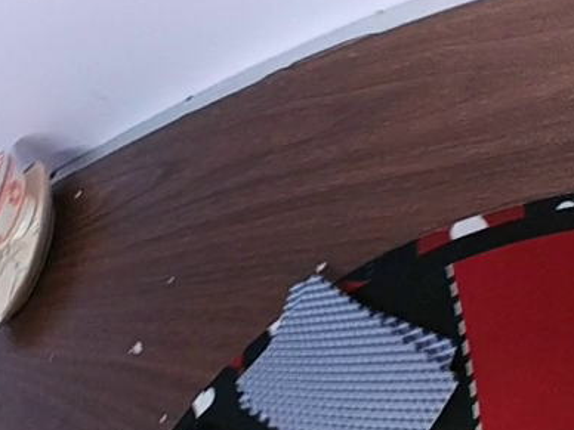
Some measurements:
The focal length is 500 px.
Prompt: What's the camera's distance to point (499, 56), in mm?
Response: around 209 mm

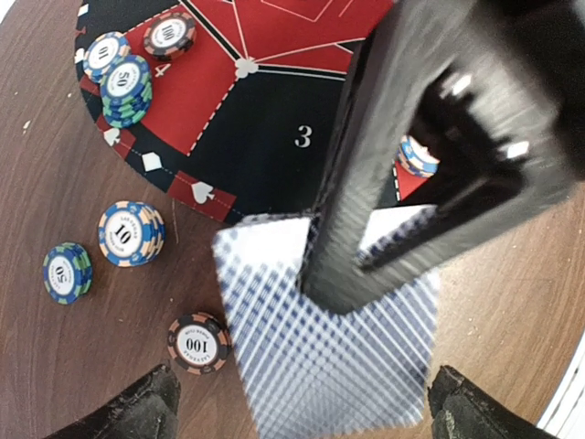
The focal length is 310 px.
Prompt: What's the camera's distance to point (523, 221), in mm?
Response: around 66 mm

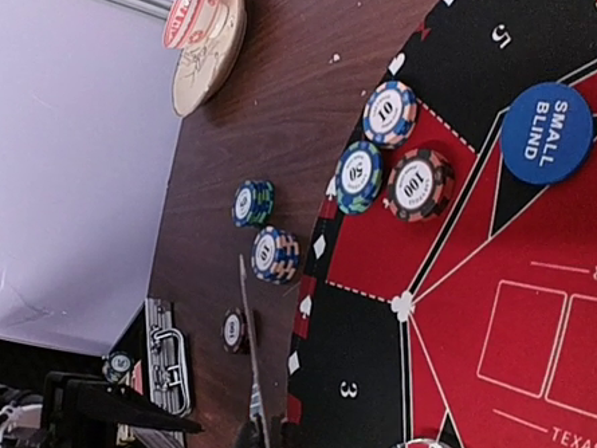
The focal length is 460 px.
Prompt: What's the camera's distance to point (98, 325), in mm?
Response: around 646 mm

